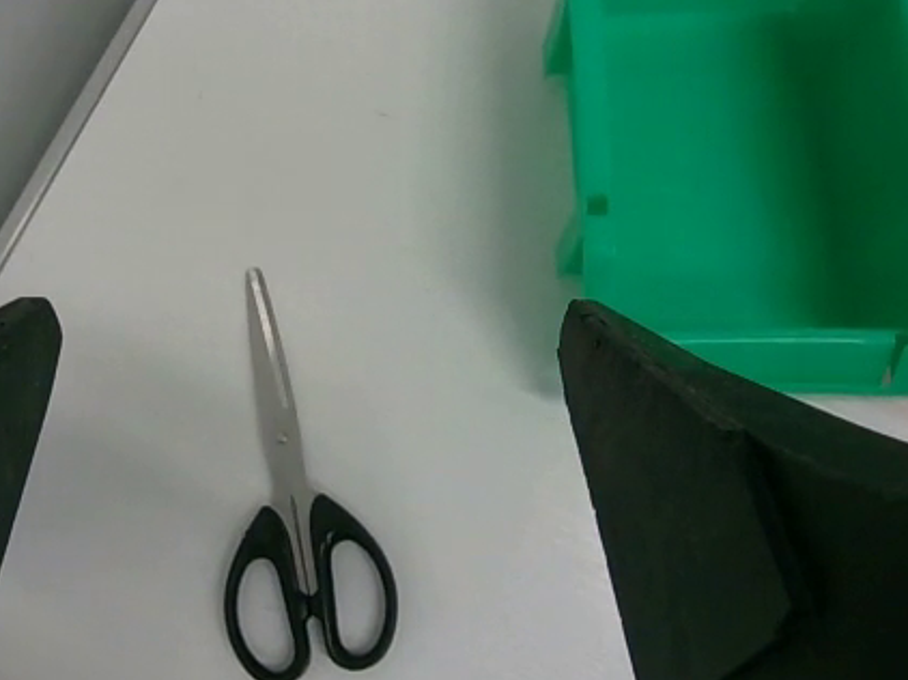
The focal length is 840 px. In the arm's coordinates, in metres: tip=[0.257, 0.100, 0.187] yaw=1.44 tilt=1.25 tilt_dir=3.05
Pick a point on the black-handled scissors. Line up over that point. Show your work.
Black-handled scissors: at (295, 532)
Where the gripper would land: (382, 436)
Error right in the picture ≈ -0.034 m
Error up in the picture ≈ -0.036 m
Picture right, in the arm's axes = (cos(yaw), sin(yaw)) = (cos(1.44), sin(1.44)) = (0.130, 0.991)
Picture up, in the arm's axes = (-sin(yaw), cos(yaw)) = (-0.991, 0.130)
Move = error right × picture right + error up × picture up = -0.034 × (0.130, 0.991) + (-0.036) × (-0.991, 0.130) = (0.031, -0.038) m
New position = tip + move = (0.257, 0.100) + (0.031, -0.038) = (0.288, 0.062) m
Distance to move = √(0.031² + (-0.038)²) = 0.049 m
Lined up before moving (within 0.02 m)? 0.049 ≥ 0.02, so no
